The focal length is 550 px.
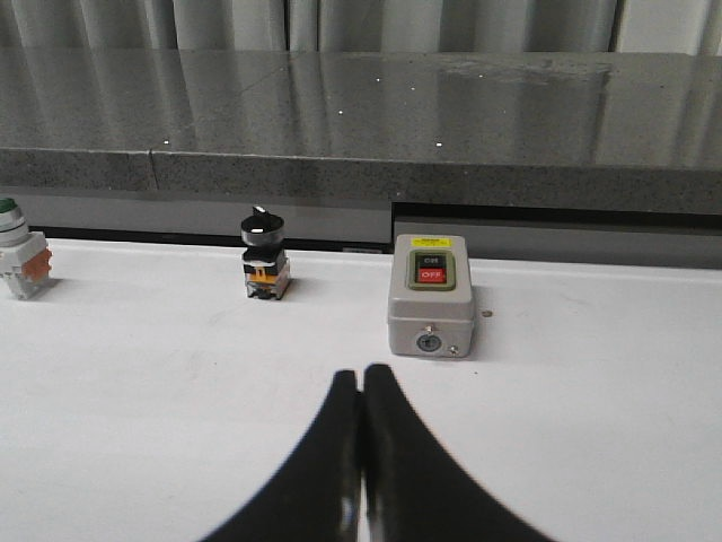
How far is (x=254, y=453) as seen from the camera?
0.33 m

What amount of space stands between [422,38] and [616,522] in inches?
37.10

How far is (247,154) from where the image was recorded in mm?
509

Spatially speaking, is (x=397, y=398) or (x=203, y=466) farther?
(x=203, y=466)

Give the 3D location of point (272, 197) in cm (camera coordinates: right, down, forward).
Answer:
(-8.7, -5.8, 51.9)

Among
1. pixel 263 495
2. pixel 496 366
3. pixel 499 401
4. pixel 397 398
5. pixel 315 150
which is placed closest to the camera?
pixel 263 495

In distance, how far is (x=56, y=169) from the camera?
0.54m

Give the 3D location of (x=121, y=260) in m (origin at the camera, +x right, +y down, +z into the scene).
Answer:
(-0.236, 0.001, 0.538)

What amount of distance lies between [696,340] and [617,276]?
9.7 cm

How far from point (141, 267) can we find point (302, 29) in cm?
66.7

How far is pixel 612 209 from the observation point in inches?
18.79

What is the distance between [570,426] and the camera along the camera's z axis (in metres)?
0.34

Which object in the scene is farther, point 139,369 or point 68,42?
point 68,42

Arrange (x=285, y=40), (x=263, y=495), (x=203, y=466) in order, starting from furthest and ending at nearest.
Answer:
(x=285, y=40), (x=203, y=466), (x=263, y=495)

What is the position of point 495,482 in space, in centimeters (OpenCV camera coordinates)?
(7.2, 12.4, 30.8)

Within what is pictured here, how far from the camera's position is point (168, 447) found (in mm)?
333

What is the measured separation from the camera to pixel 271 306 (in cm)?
46.5

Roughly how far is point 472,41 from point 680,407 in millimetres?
908

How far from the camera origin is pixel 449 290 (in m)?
0.39

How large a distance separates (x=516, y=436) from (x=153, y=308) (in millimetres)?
303

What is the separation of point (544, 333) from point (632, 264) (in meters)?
0.15

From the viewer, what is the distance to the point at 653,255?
1.674 feet

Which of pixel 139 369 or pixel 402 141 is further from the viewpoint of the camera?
pixel 402 141
